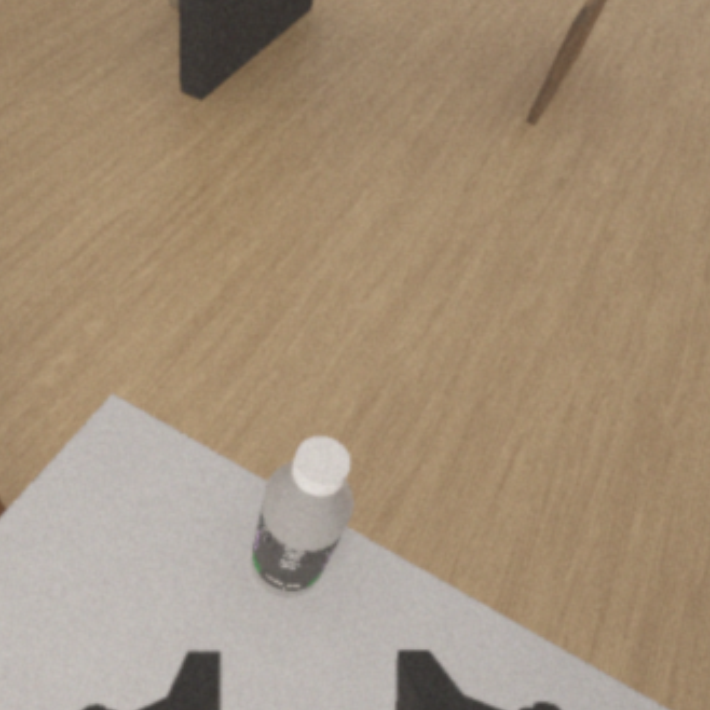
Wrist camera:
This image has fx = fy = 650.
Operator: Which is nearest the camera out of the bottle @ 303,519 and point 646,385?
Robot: the bottle @ 303,519
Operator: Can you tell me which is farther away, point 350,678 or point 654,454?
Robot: point 654,454
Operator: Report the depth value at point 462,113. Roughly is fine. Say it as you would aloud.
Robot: two hundred nineteen centimetres
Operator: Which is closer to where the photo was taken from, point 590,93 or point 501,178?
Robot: point 501,178
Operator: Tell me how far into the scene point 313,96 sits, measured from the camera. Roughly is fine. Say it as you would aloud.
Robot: two hundred nine centimetres
